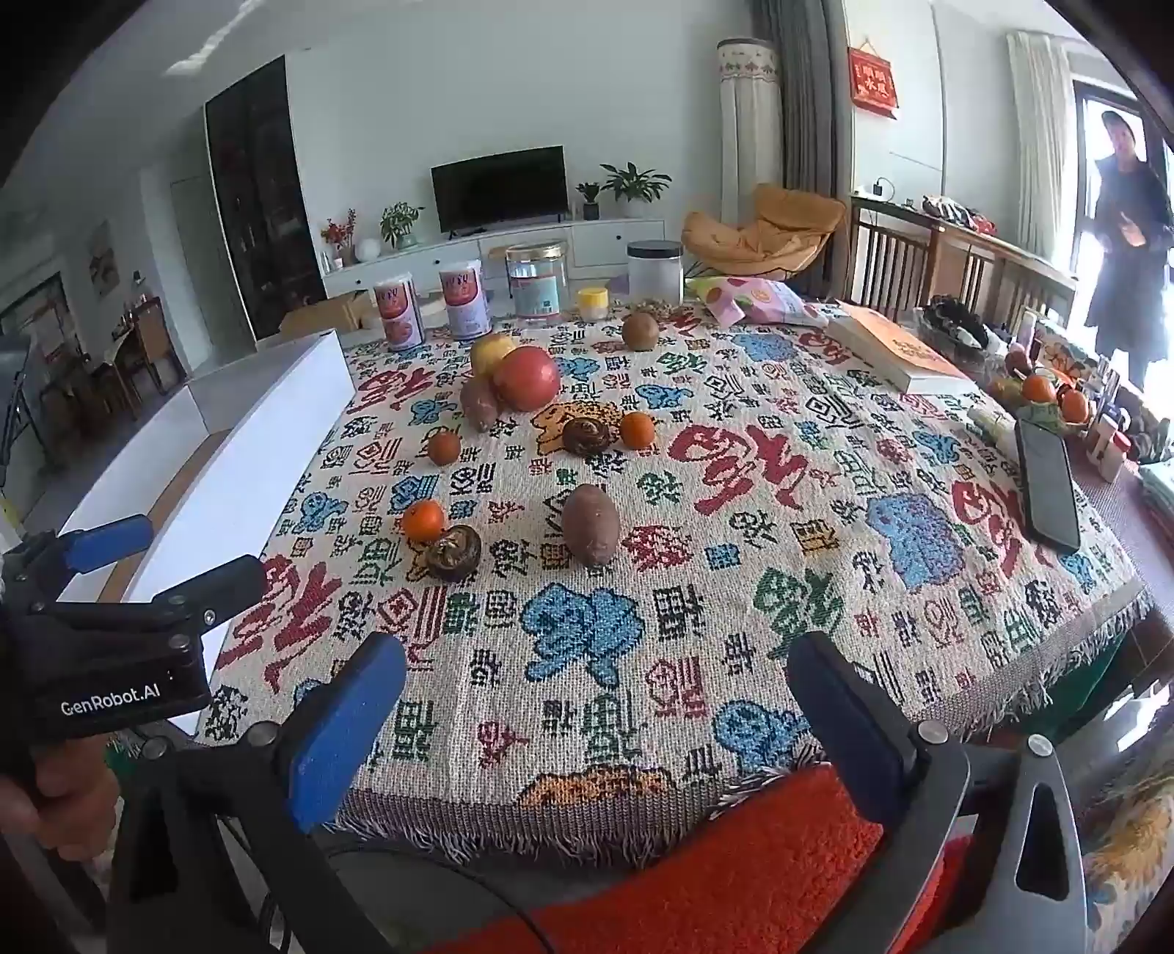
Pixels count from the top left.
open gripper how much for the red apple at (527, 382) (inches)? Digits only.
2.5
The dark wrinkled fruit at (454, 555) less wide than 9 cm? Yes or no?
Yes.
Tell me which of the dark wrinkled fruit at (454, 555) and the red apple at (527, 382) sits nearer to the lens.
dark wrinkled fruit
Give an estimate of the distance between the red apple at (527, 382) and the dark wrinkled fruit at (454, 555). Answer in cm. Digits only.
20.7
